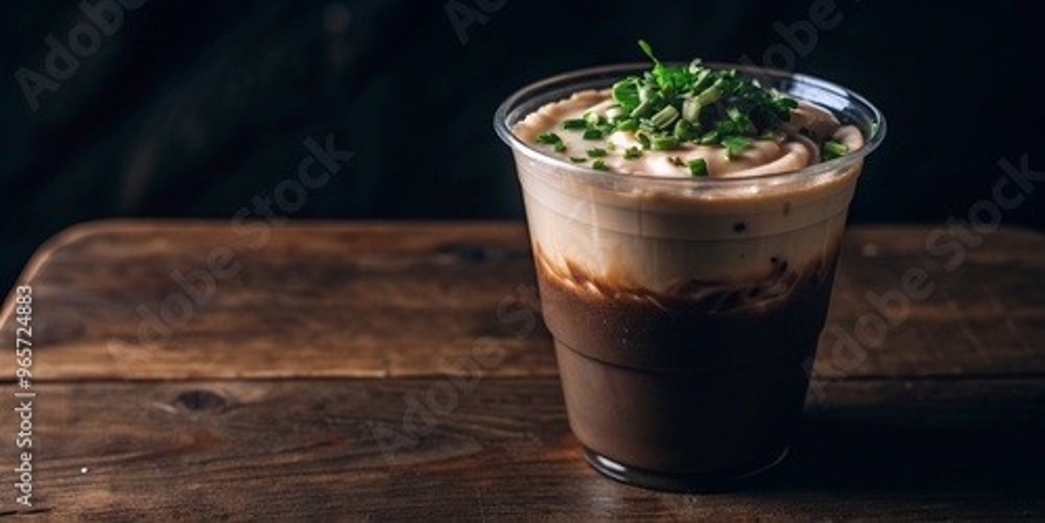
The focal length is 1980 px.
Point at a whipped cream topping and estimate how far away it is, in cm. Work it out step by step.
Pixel: (674, 162)
Opposite edges: (515, 132), (862, 145)
Size in pixels = sqrt((862 - 515)^2 + (145 - 132)^2) = 347 px
Actual size: about 8.2 cm
Depth = focal length * actual size / size in pixels = 1980 * 8.2 / 347 = 46.8 cm
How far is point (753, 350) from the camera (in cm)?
47.3
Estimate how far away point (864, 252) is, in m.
0.621
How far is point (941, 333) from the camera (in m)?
0.562
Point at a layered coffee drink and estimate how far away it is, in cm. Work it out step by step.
Pixel: (684, 256)
Opposite edges: (680, 486), (697, 63)
Size in pixels = sqrt((697 - 680)^2 + (486 - 63)^2) = 423 px
Actual size: about 10.0 cm
Depth = focal length * actual size / size in pixels = 1980 * 10.0 / 423 = 46.8 cm
